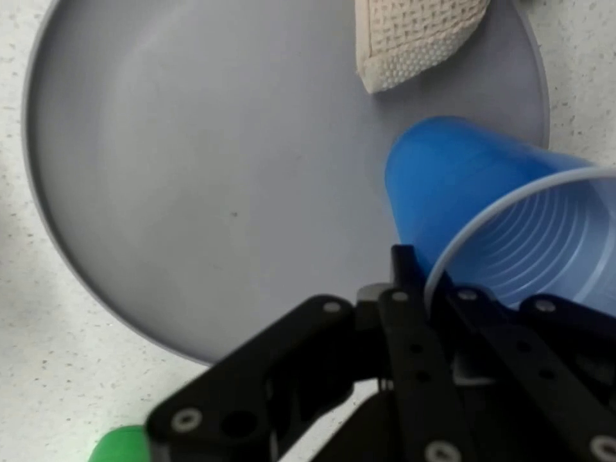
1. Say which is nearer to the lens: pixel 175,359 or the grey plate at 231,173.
The grey plate at 231,173
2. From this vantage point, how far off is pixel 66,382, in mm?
311 millimeters
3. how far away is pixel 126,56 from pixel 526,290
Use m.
0.209 meters
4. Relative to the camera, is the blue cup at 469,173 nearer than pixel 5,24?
Yep
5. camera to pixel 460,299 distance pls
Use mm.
126 millimeters
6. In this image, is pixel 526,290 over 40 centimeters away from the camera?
Nope
